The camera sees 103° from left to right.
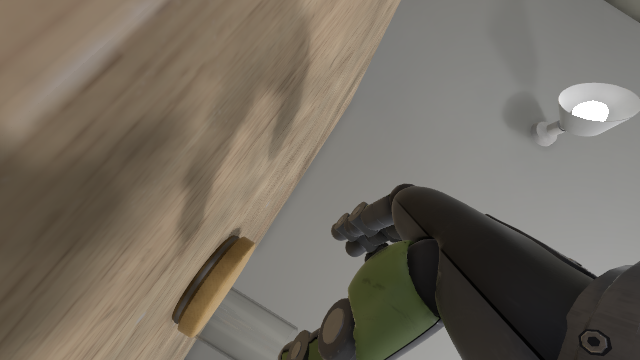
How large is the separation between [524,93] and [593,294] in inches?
45.71

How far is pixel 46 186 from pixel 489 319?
0.323ft

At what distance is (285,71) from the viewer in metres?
0.139

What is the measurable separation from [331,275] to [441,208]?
623 mm

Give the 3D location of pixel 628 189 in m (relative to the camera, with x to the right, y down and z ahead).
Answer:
(1.074, 0.033, 0.887)

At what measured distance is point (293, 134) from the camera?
0.259 m

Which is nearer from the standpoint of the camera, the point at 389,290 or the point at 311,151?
the point at 389,290

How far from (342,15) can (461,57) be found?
948mm

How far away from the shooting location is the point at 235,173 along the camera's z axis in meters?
0.161

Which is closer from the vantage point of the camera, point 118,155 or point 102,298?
point 118,155

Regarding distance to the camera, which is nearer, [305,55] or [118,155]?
[118,155]

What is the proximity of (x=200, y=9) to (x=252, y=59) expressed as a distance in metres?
0.037

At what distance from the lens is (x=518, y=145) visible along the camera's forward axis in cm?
86.1

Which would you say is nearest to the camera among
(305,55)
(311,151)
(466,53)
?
(305,55)

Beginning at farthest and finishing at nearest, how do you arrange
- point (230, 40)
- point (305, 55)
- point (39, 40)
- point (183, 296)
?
point (183, 296) → point (305, 55) → point (230, 40) → point (39, 40)

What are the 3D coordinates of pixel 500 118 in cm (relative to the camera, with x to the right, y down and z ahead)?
(62.2, -21.2, 87.8)

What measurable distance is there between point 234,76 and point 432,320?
106mm

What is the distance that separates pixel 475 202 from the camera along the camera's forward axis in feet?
2.574

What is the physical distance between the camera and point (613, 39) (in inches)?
42.03

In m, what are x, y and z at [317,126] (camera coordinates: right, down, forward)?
(-0.004, -0.083, 0.397)

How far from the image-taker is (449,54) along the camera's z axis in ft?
2.995

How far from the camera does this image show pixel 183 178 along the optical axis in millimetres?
103

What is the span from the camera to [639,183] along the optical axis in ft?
2.954
